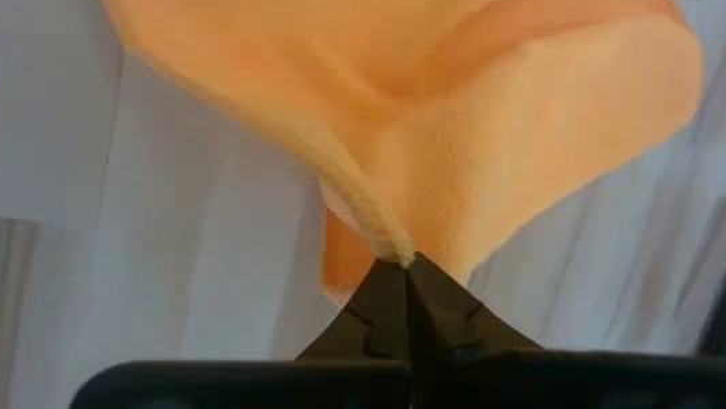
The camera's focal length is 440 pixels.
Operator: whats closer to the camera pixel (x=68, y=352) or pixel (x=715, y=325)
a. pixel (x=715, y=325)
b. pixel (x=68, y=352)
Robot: b. pixel (x=68, y=352)
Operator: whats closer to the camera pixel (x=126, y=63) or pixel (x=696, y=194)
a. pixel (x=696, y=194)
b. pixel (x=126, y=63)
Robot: b. pixel (x=126, y=63)
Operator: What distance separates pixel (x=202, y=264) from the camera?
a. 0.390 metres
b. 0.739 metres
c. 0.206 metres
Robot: c. 0.206 metres
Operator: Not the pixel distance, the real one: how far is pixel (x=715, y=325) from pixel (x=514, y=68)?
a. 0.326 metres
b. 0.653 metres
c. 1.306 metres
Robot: a. 0.326 metres
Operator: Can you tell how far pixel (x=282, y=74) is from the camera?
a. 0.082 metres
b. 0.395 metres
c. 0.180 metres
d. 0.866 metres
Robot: c. 0.180 metres
